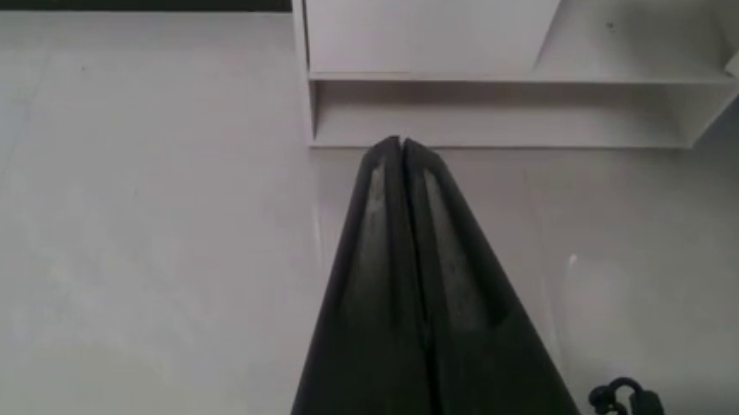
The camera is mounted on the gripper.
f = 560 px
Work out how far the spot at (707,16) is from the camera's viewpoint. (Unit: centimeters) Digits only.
70

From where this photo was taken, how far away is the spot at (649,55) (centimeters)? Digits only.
67

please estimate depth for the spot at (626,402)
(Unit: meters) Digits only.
0.62

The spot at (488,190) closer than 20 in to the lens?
No.

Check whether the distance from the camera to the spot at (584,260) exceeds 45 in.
No.

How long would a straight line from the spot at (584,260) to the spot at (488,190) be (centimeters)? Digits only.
15

